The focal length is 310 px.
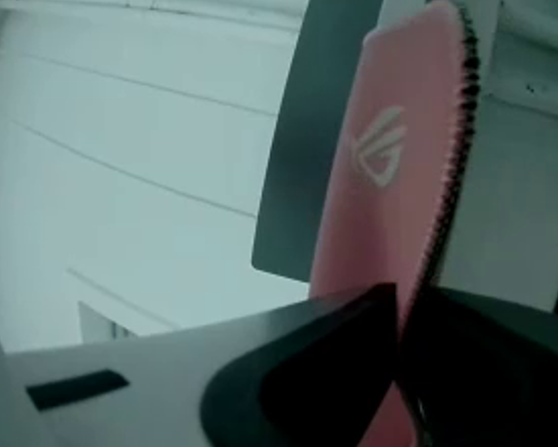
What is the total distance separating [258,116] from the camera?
923mm

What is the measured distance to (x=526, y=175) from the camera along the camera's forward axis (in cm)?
67.0

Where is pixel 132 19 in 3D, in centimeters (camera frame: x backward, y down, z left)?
(-99.9, -67.4, 58.9)

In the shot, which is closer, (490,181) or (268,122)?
(490,181)

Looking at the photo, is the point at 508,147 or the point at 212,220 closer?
the point at 508,147

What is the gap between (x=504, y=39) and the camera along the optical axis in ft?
1.873

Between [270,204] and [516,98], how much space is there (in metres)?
0.718

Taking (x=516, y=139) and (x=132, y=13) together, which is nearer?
(x=516, y=139)

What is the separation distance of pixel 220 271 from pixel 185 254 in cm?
13.3

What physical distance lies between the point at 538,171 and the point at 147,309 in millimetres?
1422

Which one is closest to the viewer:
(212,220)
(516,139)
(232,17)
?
(516,139)

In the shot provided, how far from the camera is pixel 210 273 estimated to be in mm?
1100

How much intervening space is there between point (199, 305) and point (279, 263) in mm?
430

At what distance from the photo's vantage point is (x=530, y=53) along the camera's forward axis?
0.555 metres

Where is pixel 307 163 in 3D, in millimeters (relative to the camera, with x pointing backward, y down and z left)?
(-774, -147, -67)

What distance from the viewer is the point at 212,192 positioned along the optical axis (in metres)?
1.030

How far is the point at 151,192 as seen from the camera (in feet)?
3.653

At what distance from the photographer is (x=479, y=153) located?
70.2 centimetres

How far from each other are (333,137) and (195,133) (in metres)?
0.490

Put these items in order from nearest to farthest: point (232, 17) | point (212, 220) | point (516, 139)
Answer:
point (516, 139) < point (232, 17) < point (212, 220)

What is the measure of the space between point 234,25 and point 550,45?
0.948 m

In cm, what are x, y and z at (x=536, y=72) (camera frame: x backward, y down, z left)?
(-56.3, -39.5, -69.2)

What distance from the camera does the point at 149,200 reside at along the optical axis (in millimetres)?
1123
